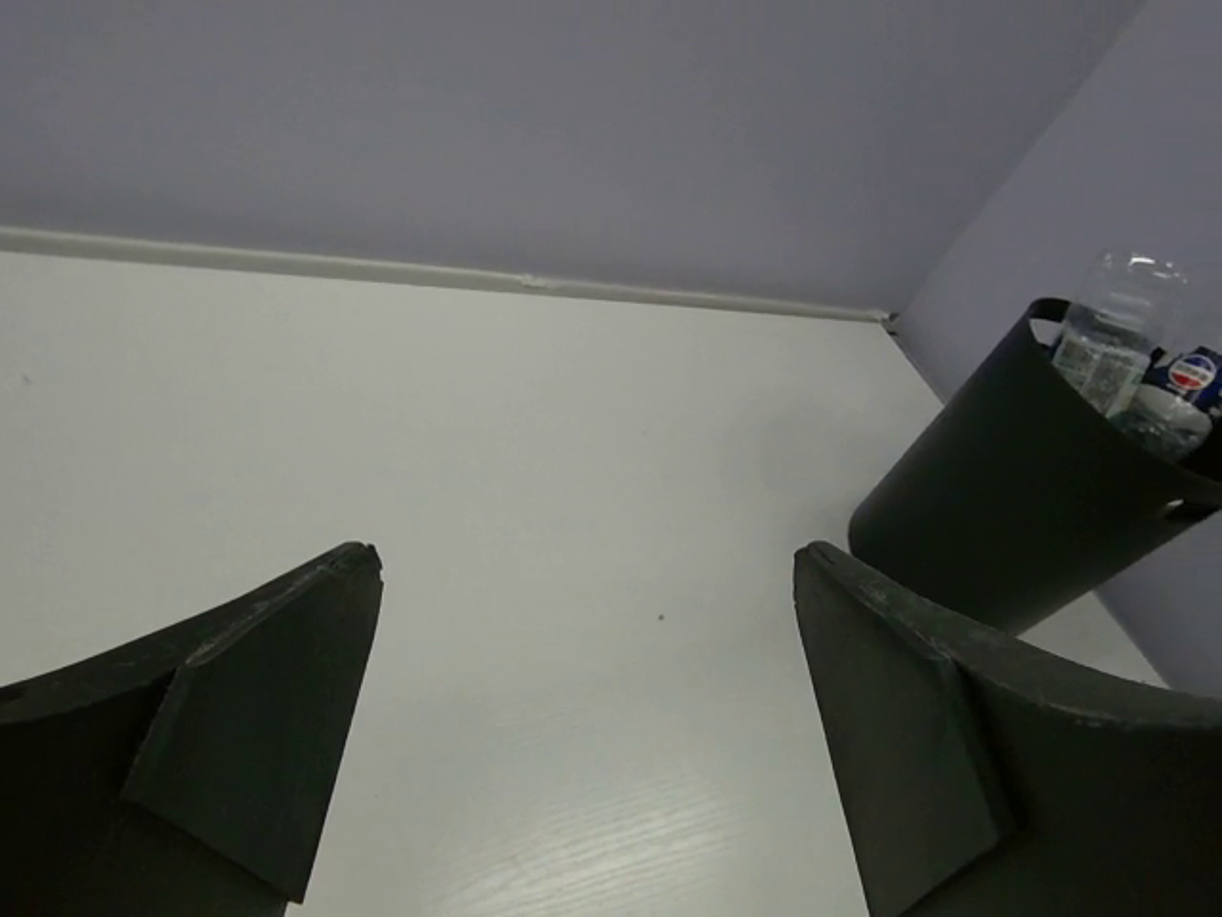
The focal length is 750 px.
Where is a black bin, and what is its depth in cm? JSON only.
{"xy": [1020, 501], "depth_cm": 53.4}
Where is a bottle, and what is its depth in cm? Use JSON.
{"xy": [1131, 300], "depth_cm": 55.7}
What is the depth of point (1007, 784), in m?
0.072
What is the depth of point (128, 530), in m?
0.451
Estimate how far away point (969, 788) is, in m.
0.079
